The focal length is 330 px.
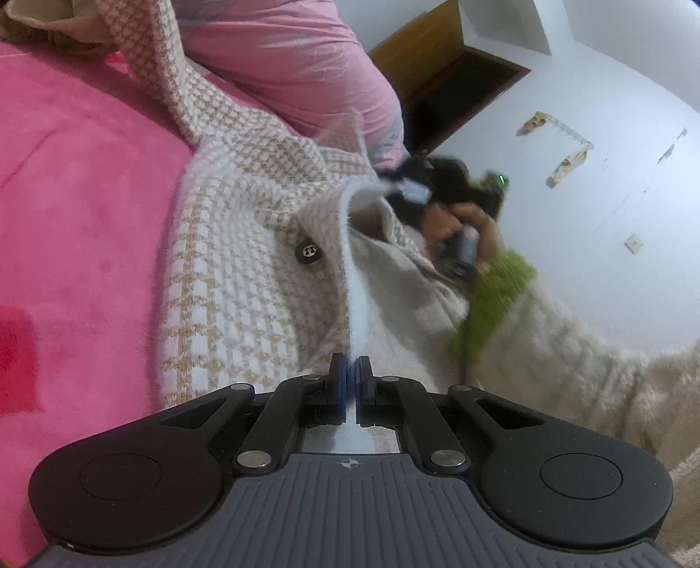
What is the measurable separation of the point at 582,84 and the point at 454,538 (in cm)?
270.9

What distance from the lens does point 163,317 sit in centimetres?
12.6

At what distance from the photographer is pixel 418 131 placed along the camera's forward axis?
2412mm

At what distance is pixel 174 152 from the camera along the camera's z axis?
24.0cm

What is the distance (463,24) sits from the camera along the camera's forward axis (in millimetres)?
2145

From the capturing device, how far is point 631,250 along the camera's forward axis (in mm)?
1224

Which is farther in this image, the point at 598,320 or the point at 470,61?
the point at 470,61

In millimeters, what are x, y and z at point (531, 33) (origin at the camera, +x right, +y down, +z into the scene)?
(1454, -2062, 1732)

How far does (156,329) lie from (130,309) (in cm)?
1.5

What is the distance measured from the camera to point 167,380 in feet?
0.35

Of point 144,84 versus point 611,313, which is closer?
point 144,84

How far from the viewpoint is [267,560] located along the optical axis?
3.7cm

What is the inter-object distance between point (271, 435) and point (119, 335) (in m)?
0.08

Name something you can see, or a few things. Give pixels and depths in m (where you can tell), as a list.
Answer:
- fluffy cream sleeve (569, 358)
- houndstooth jacket (236, 271)
- pink bedspread (79, 227): 0.111 m
- green cuff (499, 297)
- dark round button (309, 252)
- rolled pink quilt (298, 66): 0.563 m

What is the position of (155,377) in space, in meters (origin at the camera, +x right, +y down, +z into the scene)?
(-0.075, 0.034, 0.104)

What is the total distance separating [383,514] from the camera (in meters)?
0.05

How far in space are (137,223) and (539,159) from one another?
2.15 m

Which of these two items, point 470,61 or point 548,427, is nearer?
point 548,427
